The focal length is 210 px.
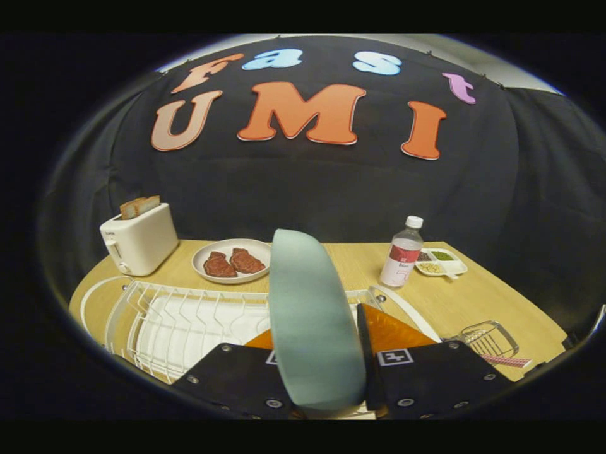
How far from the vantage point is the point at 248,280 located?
0.392 meters

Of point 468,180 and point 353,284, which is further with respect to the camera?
point 468,180

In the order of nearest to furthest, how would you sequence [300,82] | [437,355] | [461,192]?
[437,355], [300,82], [461,192]

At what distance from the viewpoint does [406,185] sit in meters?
0.575

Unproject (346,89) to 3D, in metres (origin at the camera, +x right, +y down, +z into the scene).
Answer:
(0.104, -0.450, 0.449)

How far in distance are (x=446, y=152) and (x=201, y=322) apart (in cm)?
82.8

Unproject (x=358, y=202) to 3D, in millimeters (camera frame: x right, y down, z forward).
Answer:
(163, -87, 597)

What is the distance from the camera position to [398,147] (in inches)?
20.67

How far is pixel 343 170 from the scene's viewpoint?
0.558m

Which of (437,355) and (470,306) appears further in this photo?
(470,306)

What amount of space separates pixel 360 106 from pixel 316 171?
0.855ft

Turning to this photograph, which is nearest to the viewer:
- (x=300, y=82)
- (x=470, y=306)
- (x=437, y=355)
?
(x=437, y=355)

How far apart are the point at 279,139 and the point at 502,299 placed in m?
0.767

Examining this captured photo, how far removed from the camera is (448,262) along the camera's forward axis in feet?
1.555

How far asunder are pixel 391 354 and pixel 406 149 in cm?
63.3

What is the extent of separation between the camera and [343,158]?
54.3cm

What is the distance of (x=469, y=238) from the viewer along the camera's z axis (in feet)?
2.153

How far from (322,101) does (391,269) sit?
525mm

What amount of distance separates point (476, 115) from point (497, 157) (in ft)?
0.707

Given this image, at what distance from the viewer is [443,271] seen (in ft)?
1.425

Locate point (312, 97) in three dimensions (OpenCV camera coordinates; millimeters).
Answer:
(9, -413, 466)

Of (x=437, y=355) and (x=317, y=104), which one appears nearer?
(x=437, y=355)

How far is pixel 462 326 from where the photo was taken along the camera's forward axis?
25.6 centimetres
